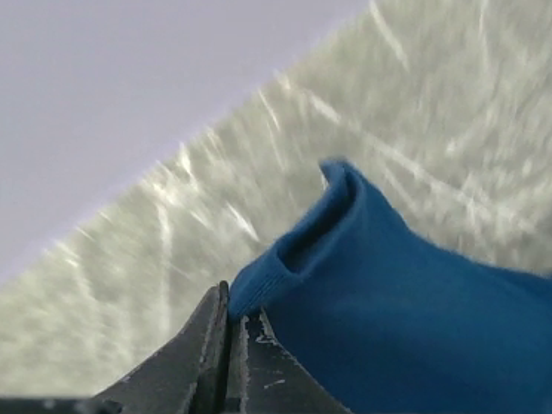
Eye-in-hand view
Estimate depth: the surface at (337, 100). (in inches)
16.3
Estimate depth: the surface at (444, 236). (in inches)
14.4
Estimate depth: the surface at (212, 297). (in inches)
5.4
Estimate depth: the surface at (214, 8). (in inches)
13.6
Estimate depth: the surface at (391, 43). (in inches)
16.9
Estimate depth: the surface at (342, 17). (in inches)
17.3
